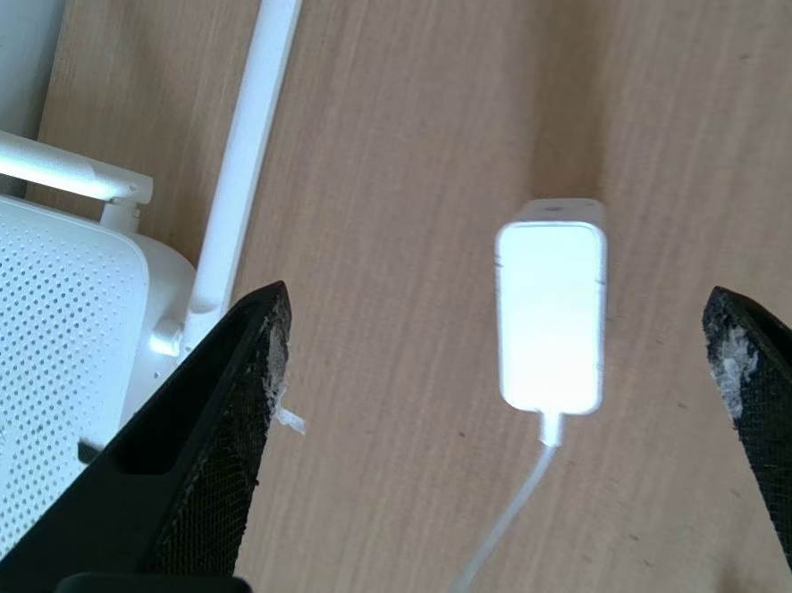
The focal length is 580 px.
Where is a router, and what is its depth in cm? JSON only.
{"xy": [11, 358], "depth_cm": 27.4}
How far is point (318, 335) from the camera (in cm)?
27.6
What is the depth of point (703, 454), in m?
0.227
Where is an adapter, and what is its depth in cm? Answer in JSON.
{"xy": [552, 313], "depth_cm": 17.4}
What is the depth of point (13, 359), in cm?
27.4
